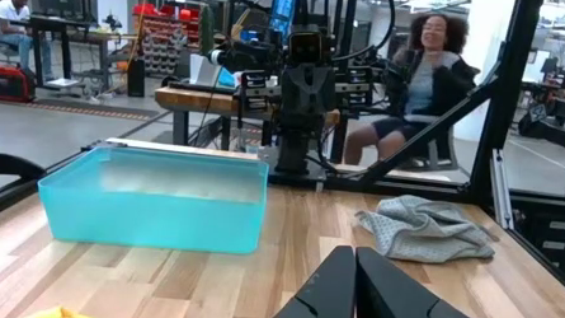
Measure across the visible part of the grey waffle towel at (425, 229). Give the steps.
Real size ~ 18.8 cm
Edge pixels: (360, 222), (487, 237)
Size in the image = sqrt((487 - 360)**2 + (237 - 222)**2) = 128 px
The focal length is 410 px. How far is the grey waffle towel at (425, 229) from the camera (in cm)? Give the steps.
Distance = focal length * real size / size in the image = 410 * 18.8 / 128 = 60.2 cm
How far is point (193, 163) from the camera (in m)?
0.662
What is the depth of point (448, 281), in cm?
50.1
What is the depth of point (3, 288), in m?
0.380
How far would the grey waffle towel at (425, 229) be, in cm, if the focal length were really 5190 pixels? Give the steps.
Distance = focal length * real size / size in the image = 5190 * 18.8 / 128 = 762.3 cm
